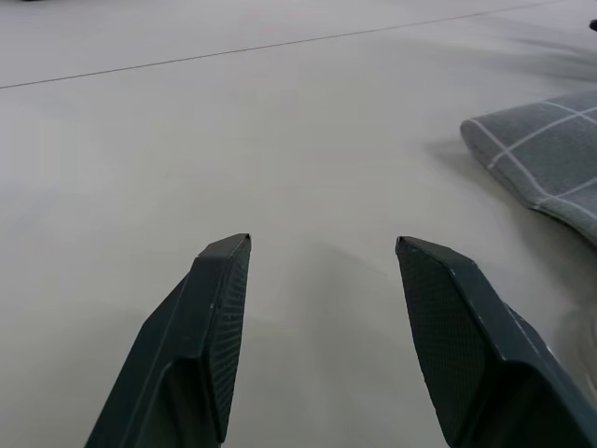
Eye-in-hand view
z offset the pouch at x=546, y=163 from pixel x=228, y=358	10.9 centimeters
pixel x=472, y=196 depth from viewpoint	18.3 centimeters
depth of pixel x=465, y=148	21.2 centimeters
nearest to cam (pixel x=225, y=395|pixel x=567, y=170)	pixel x=225, y=395
point-to-point distance pixel x=472, y=196–the pouch at x=546, y=163	4.0 centimeters
distance between pixel x=228, y=358 and pixel x=567, y=170	18.8 centimeters
